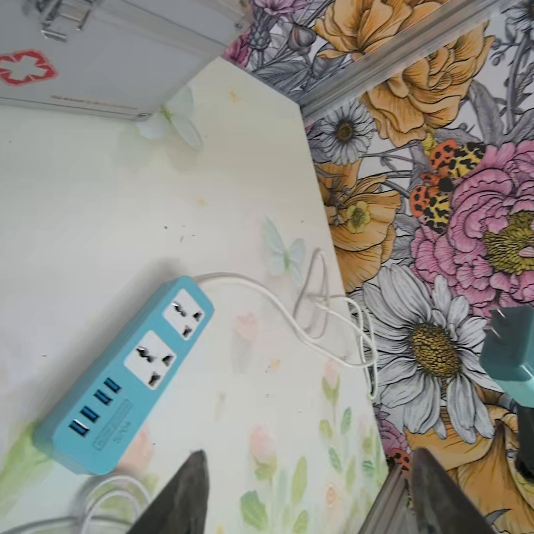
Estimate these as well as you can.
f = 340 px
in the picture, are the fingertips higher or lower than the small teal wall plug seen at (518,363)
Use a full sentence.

In the picture, the fingertips appear lower than the small teal wall plug seen at (518,363).

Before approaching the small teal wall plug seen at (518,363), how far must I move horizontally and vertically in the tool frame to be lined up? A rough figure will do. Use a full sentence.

The gripper should go 109 mm to the right and 30 mm down.

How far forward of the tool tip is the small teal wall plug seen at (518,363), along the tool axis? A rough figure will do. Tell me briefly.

Around 79 mm to go.

